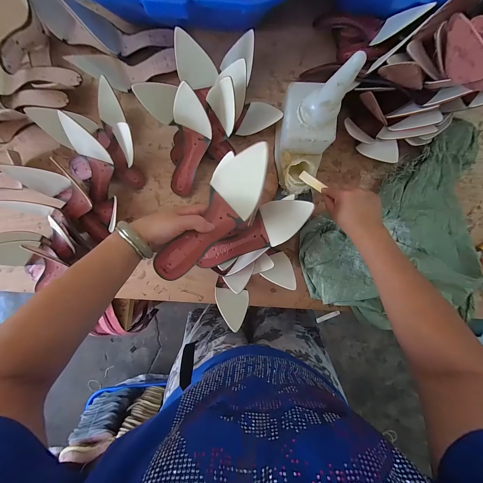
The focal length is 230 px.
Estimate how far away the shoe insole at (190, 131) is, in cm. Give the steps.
Opposite edges: (187, 82), (183, 197)
Actual size ~ 25.4 cm
Size in the image = sqrt((187 - 183)**2 + (197 - 82)**2) = 115 px
Distance = focal length * actual size / size in the image = 230 * 25.4 / 115 = 50.8 cm
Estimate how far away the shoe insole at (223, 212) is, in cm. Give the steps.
Opposite edges: (266, 142), (171, 281)
Actual size ~ 26.2 cm
Size in the image = sqrt((266 - 171)**2 + (281 - 142)**2) = 168 px
Distance = focal length * actual size / size in the image = 230 * 26.2 / 168 = 35.9 cm
